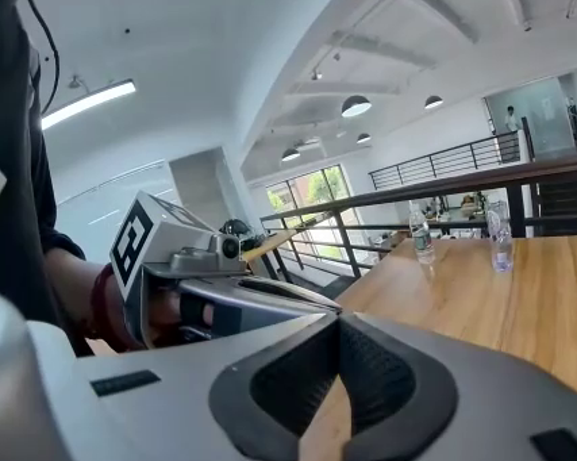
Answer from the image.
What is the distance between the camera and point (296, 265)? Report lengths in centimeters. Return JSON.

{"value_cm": 314.2}

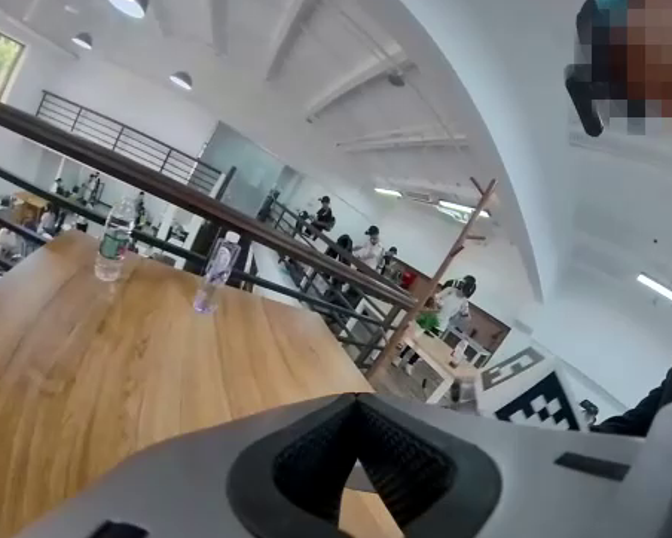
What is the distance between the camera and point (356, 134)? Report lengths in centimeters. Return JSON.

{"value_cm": 505.1}

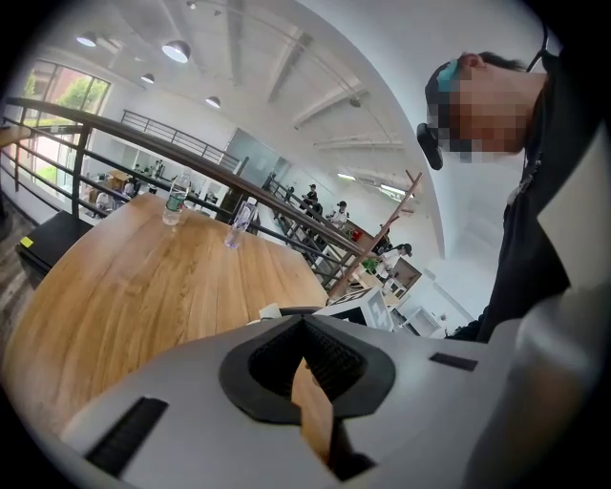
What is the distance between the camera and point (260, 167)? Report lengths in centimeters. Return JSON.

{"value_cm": 540.2}

